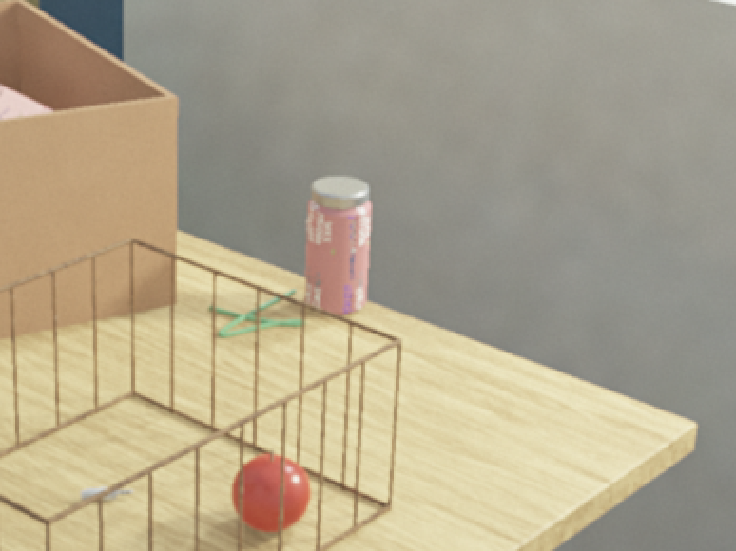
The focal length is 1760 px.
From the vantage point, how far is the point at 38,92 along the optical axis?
1998 mm

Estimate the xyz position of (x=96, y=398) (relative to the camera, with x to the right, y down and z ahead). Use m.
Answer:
(-0.242, 0.109, 1.562)

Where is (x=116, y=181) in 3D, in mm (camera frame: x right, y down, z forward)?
(-243, -91, 1704)

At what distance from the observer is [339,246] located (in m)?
1.750

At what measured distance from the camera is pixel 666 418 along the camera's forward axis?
63.55 inches

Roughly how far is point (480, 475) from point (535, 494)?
5.3cm

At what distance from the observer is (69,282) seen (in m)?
1.716

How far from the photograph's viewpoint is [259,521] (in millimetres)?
1375

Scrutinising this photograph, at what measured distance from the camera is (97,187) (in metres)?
1.695

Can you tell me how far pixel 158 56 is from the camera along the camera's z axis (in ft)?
7.760

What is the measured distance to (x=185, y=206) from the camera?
2.416m

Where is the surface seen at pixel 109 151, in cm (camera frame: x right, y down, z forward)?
(-24.8, -11.9, 168.7)

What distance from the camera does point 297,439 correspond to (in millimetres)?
1482
